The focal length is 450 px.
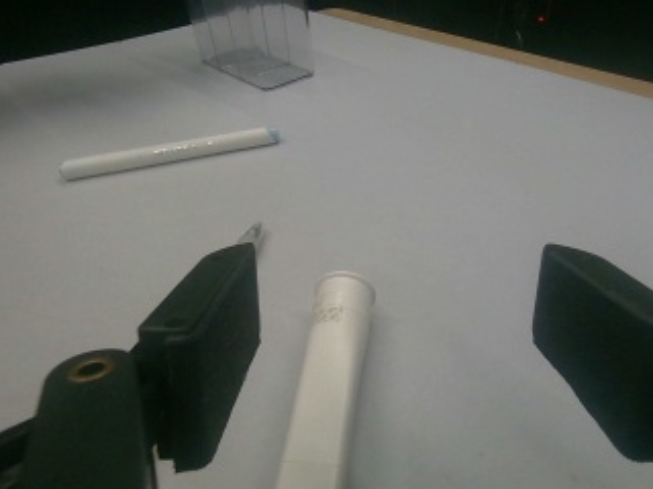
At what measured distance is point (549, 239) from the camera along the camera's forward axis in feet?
0.765

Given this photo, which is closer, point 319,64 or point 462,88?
point 462,88

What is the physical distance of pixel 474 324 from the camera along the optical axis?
0.630 ft

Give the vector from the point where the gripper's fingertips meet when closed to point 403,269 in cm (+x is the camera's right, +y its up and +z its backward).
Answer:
(2.4, -0.6, -11.0)

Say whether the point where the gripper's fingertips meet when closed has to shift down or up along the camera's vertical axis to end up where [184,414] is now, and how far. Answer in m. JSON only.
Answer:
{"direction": "down", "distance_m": 0.019}

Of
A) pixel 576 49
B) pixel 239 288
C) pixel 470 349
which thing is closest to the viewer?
pixel 239 288

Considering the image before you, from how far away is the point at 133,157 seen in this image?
1.011ft

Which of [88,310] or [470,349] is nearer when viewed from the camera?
[470,349]

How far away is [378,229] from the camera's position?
0.247 m

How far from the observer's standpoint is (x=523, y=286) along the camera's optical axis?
20.8 cm

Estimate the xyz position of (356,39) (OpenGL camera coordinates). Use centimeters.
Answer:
(3.6, 24.4, -52.5)

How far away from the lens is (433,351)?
0.183 meters

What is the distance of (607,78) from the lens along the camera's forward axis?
44.4cm

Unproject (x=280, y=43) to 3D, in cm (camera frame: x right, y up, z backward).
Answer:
(-4.2, 18.6, -41.1)

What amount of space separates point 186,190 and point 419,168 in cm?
15.3

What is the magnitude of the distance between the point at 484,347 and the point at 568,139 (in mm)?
210

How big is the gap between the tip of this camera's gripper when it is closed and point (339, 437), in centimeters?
6.0

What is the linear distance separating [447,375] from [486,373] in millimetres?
16

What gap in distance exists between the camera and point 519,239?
0.234 m

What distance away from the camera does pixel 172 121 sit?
0.370 m

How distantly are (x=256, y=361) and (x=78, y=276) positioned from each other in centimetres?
11.2

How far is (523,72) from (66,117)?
41.7 centimetres

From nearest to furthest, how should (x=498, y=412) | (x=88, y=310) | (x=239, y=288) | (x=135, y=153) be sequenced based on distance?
(x=239, y=288)
(x=498, y=412)
(x=88, y=310)
(x=135, y=153)

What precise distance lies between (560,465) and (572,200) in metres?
0.167

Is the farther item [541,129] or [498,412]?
[541,129]

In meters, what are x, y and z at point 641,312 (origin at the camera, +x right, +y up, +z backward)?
(0.050, -0.011, -0.067)

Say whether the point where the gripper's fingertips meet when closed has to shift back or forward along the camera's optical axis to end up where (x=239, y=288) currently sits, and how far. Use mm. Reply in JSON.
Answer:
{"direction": "back", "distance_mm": 28}
